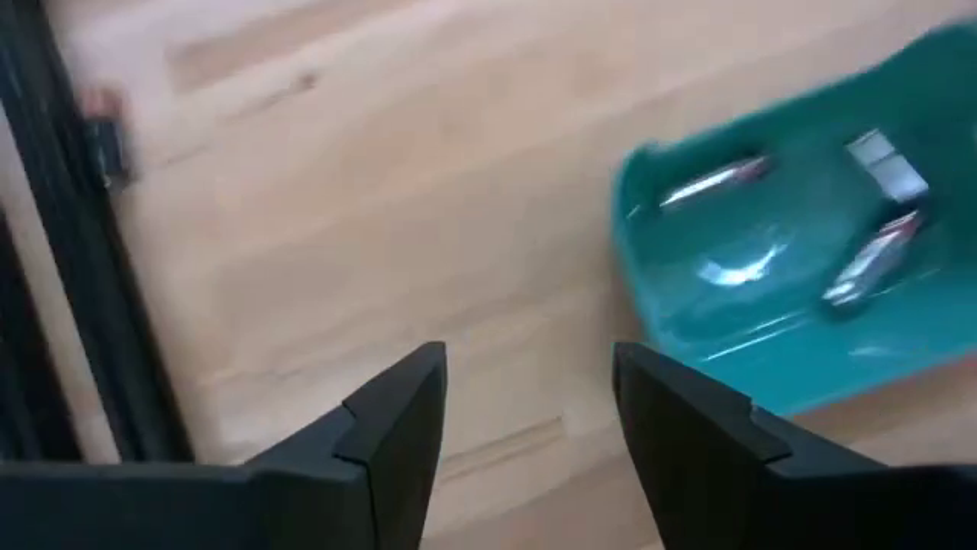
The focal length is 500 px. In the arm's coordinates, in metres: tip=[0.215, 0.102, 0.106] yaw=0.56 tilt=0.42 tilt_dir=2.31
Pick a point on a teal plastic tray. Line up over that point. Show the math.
Teal plastic tray: pixel (735, 260)
Spot straight below the gripper: (535, 336)
Offset right in the image ≈ 0.091 m
Offset up in the image ≈ 0.035 m
Image right, in the arm's axes = (cos(yaw), sin(yaw)) = (cos(0.56), sin(0.56)) = (0.847, 0.531)
Image up, in the arm's axes = (-sin(yaw), cos(yaw)) = (-0.531, 0.847)
Move = offset right × image right + offset up × image up = 0.091 × (0.847, 0.531) + 0.035 × (-0.531, 0.847) = (0.058, 0.078) m
Target = tip + move = (0.215, 0.102) + (0.058, 0.078) = (0.273, 0.180) m
Distance to move = √(0.058² + 0.078²) = 0.097 m
Lined up to begin with (within 0.02 m)? 0.097 ≥ 0.02, so no
